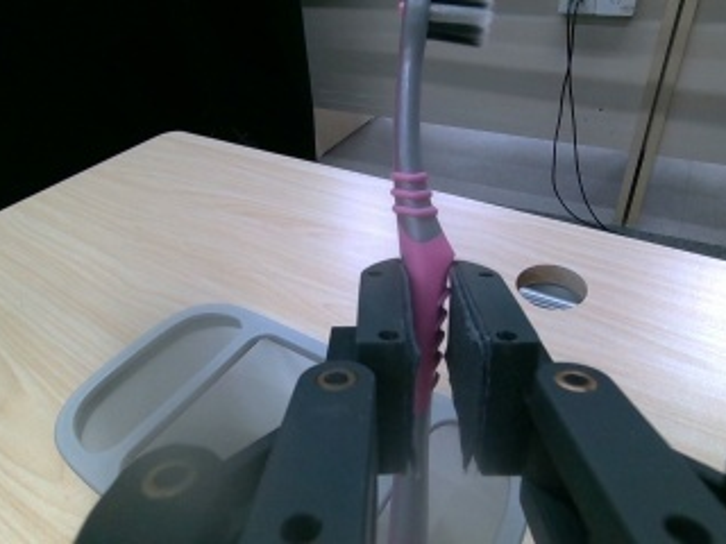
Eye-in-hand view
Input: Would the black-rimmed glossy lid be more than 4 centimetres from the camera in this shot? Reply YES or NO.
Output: No black-rimmed glossy lid in view
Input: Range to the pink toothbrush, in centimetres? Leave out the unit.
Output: 9.8
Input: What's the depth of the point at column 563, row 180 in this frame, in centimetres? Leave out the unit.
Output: 144.9
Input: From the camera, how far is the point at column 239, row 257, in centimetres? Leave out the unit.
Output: 42.9
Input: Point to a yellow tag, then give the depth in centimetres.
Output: Not found
